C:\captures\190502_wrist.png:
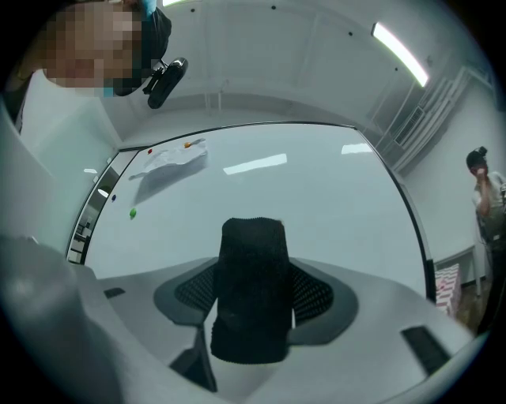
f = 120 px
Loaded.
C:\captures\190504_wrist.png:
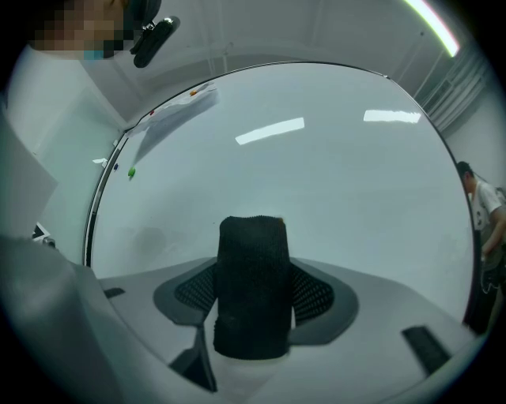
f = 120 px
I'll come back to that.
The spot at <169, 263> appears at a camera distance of 124 mm.
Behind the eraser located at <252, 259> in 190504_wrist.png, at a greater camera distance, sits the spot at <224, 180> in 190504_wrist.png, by 56 mm.
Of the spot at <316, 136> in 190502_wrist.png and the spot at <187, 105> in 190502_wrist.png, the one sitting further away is the spot at <187, 105> in 190502_wrist.png.
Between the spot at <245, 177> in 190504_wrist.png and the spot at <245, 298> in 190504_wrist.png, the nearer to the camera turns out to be the spot at <245, 298> in 190504_wrist.png.
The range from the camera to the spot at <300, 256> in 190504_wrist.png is 95 mm.
